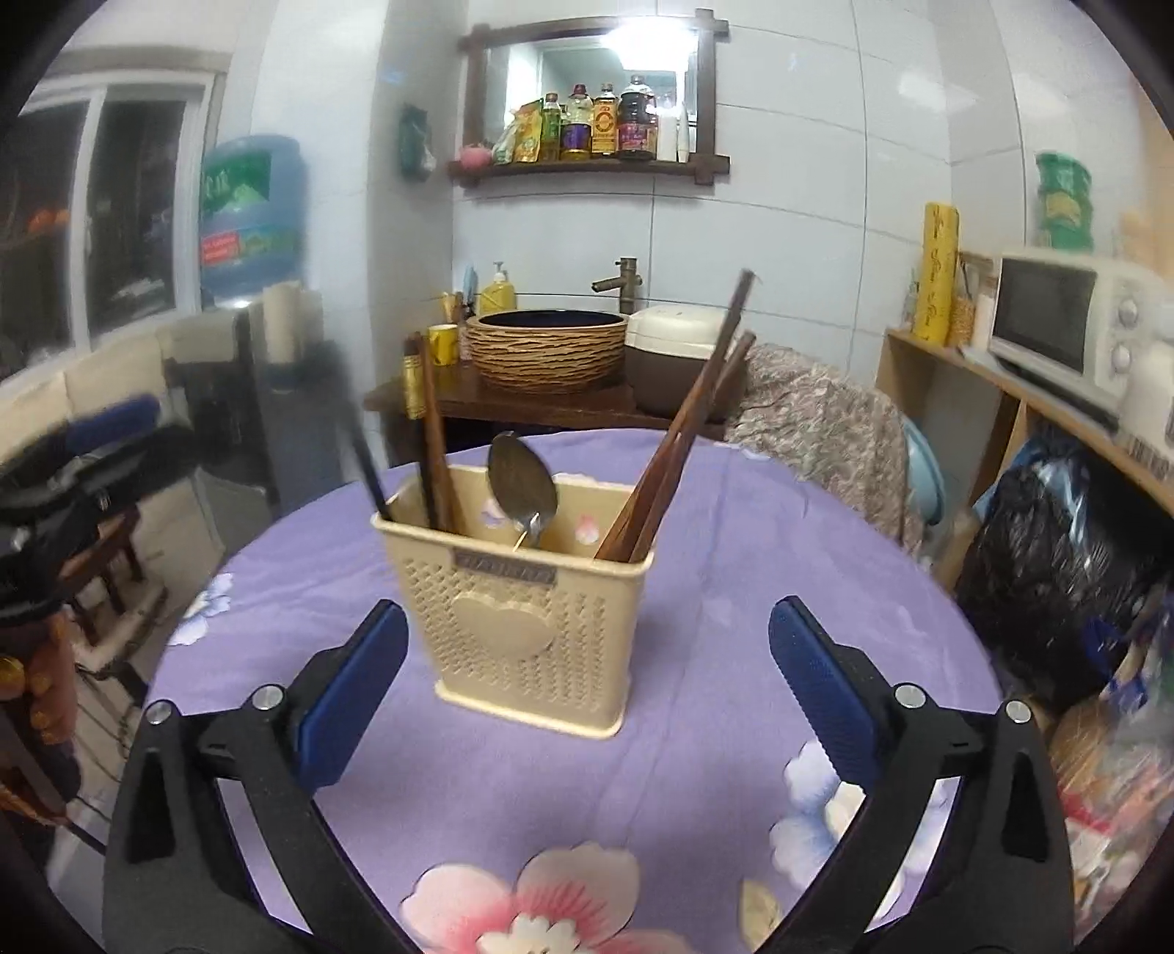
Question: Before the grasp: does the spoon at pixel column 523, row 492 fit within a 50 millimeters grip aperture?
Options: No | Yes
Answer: Yes

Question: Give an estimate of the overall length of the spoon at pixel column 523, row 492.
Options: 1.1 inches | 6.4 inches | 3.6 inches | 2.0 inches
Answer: 2.0 inches

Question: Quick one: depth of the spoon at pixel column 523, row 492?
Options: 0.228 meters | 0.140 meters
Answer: 0.228 meters

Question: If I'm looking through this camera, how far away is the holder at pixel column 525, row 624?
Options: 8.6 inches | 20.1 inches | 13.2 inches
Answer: 8.6 inches

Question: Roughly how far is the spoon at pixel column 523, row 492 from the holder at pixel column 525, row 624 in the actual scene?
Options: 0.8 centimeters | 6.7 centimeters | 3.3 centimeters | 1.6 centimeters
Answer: 6.7 centimeters

